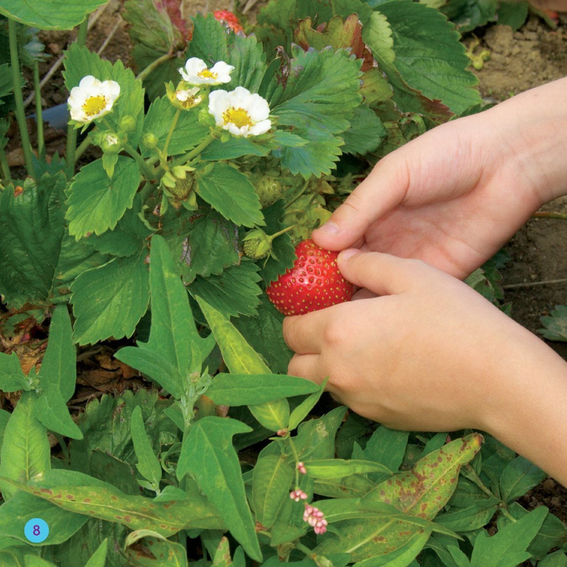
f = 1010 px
Width across the red strawberry at pixel (310,282), please. 3.3 centimetres
Width across the leaf with brown spots at pixel (407,500), please. 2.8 centimetres
Length of the white strawberry flower at pixel (240,111)? 2.5 centimetres
Need to know how long the leaf with brown spots at pixel (407,500) is before moving on. 8.0 centimetres
Could you estimate how far the leaf with brown spots at pixel (407,500) is from the camera? 40.8 centimetres
